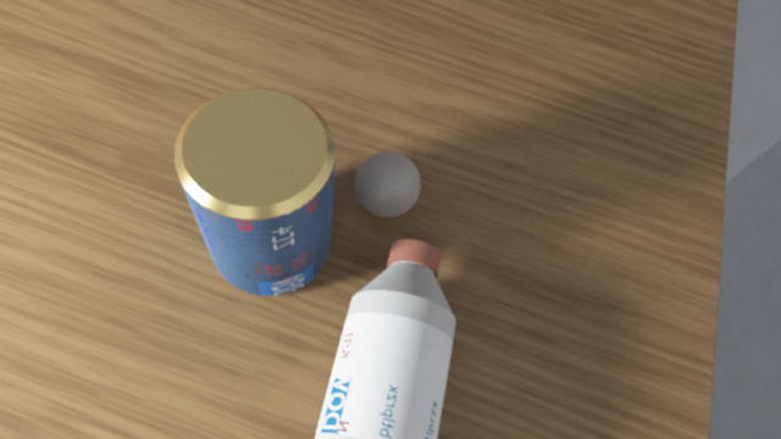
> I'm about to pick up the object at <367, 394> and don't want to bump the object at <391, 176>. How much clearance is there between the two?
1 inch
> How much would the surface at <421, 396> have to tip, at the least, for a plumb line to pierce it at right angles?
32°
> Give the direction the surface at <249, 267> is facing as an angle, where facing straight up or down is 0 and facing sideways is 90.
90°
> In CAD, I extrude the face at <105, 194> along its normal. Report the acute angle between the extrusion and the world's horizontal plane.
90°
